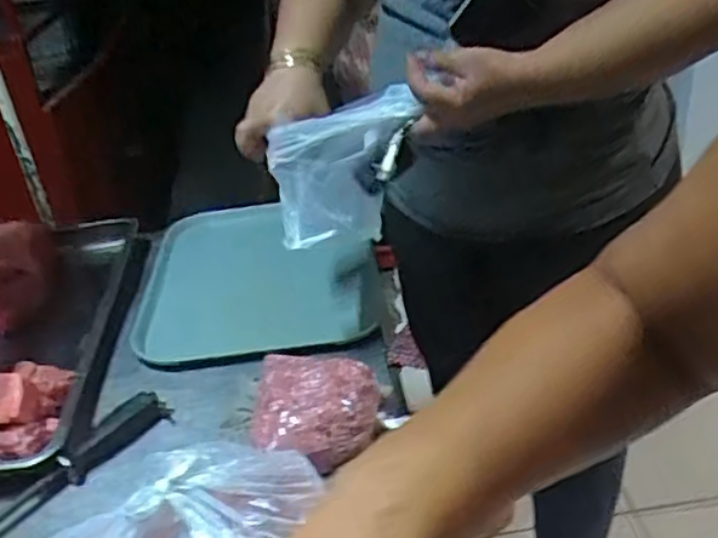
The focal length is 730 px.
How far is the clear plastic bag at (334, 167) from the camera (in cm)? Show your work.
Edge pixels: (367, 94), (367, 240)
Real size ≈ 16.8 cm
Size in the image = 240 − 94 = 146 px
Depth = focal length × real size / size in the image = 730 × 16.8 / 146 = 84.0 cm
